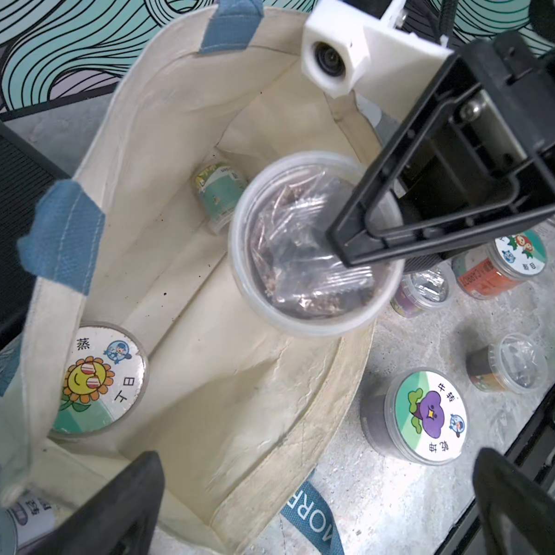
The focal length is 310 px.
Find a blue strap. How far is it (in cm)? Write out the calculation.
Location: (59, 245)
Edge pixels: (48, 279), (83, 191)
Size in the image = sqrt((83 - 48)^2 + (279 - 191)^2) = 95 px
Actual size: about 3.6 cm
Distance from the camera = focal length * actual size / size in the image = 310 * 3.6 / 95 = 11.7 cm
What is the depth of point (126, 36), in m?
0.46
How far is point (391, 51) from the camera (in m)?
0.15
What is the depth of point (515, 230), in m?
0.12
